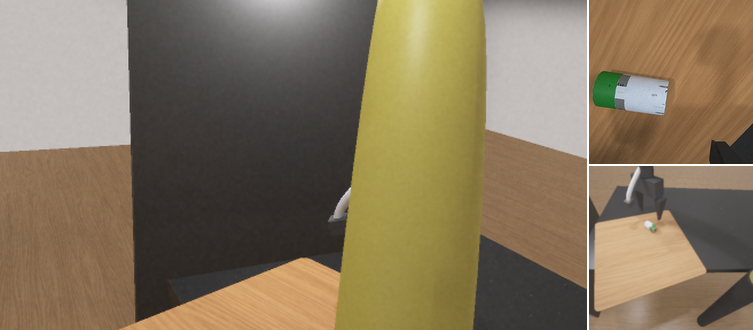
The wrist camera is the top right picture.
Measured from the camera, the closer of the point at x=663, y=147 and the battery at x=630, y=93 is the battery at x=630, y=93.
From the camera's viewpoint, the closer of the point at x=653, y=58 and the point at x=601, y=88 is the point at x=601, y=88.
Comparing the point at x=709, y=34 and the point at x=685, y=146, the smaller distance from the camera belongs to the point at x=709, y=34.
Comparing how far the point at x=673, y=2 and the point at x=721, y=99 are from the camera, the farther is the point at x=721, y=99.
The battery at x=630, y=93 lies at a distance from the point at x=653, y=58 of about 4.2 centimetres.
